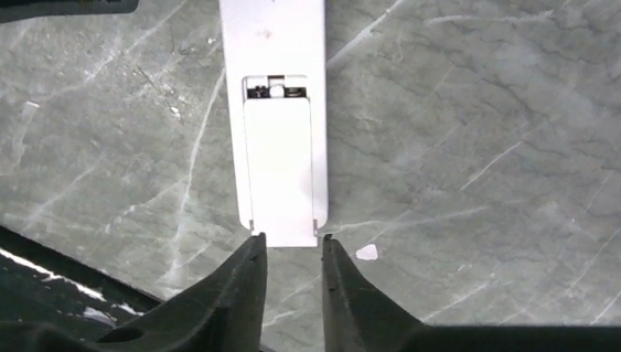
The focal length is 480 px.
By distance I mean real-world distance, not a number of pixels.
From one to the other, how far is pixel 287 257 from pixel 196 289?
0.122 meters

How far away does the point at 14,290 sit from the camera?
0.231 metres

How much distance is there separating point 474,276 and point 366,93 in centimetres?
10.1

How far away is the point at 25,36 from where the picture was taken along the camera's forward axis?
18.6 cm

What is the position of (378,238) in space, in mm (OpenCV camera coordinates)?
(31, 28, 215)

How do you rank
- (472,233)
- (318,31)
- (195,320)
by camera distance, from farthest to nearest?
1. (472,233)
2. (318,31)
3. (195,320)

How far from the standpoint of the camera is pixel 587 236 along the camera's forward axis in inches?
8.32

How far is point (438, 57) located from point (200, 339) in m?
0.148

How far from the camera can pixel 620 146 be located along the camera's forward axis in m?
0.196

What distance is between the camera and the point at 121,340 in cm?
7.0

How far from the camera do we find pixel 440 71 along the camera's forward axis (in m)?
0.187

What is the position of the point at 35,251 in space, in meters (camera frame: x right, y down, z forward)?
(-0.130, 0.036, 0.224)

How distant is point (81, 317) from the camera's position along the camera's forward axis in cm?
23.6

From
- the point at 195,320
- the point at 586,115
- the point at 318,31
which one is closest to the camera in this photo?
the point at 195,320

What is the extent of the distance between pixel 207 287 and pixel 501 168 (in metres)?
0.145

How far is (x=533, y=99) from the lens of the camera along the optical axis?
19.0 centimetres

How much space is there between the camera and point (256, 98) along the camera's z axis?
17.2 centimetres

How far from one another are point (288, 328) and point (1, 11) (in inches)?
7.16

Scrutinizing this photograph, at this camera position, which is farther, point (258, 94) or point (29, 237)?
point (29, 237)

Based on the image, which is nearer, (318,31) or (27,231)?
(318,31)

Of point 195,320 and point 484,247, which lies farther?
point 484,247

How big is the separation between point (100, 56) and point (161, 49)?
0.025 m

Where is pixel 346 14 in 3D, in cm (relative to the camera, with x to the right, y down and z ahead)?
(1.4, -6.0, 18.0)
